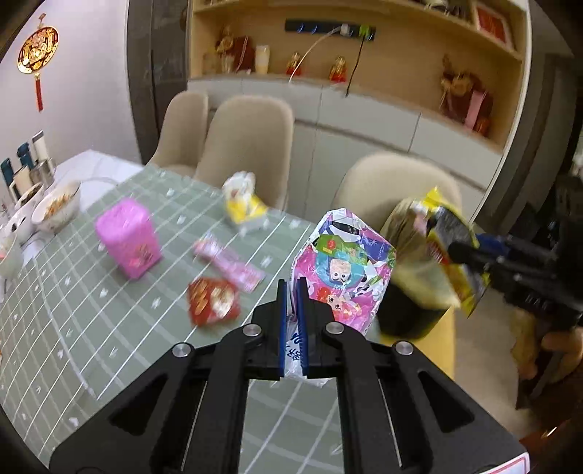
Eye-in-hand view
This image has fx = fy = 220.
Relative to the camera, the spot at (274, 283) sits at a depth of 30.7 cm.
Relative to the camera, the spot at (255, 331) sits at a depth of 7.8 cm.
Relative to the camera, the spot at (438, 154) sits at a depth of 72.9 cm.
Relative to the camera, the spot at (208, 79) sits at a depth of 96.3 cm.
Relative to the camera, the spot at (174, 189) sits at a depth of 45.5 cm.
